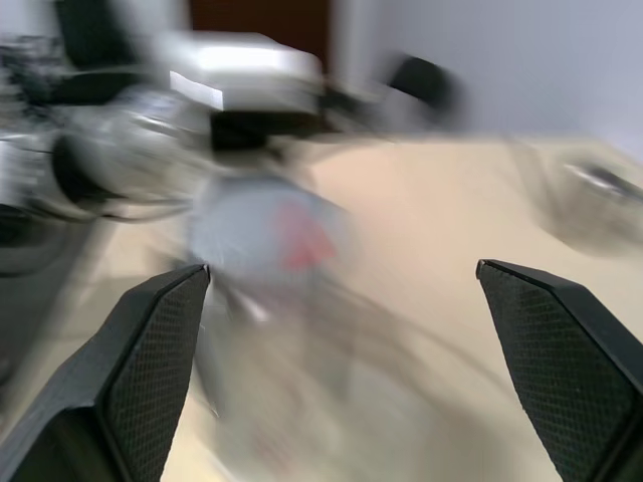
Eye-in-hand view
Estimate the distance that separates the spot at pixel (620, 219) and the spot at pixel (132, 171). (in mm)
529 mm
Distance of the spot at pixel (301, 411) relative to the spot at pixel (485, 264)? (in mm)
245 mm
How distant is the spot at pixel (395, 377) from the spot at pixel (150, 322)? (in mm)
295 mm
The spot at pixel (395, 377) and the spot at pixel (485, 264): which one is nearer to the camera?
the spot at pixel (485, 264)
What's nearer the camera in this picture, the spot at pixel (150, 322) or the spot at pixel (620, 219)?
the spot at pixel (150, 322)
For this image, determine the depth of the spot at pixel (132, 171). (in mm)
264 mm
Range to the spot at pixel (530, 334)? (in mm)
79 mm
